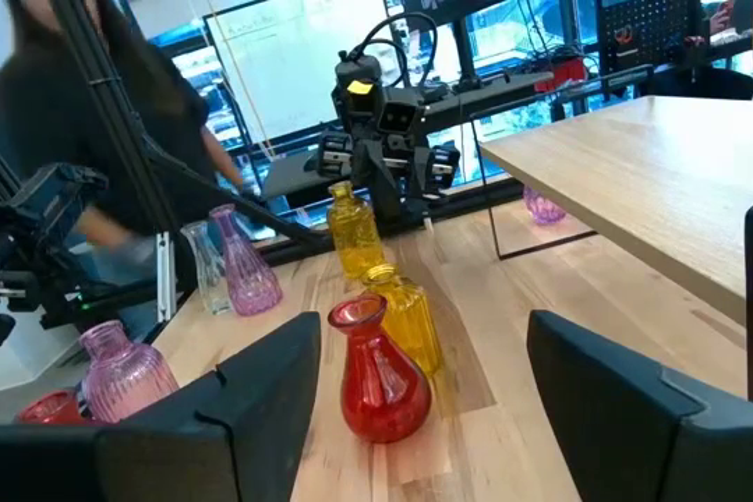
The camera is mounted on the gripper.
**If the gripper shifted slightly right, as seen from its camera, would its distance to the pink vase at x=130, y=378 become smaller or larger? Return JSON.**
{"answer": "larger"}

**If the picture were reflected across its vertical centre line, is the pink vase at x=130, y=378 then to the right or left of the red vase at x=386, y=395? Return JSON.**
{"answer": "right"}

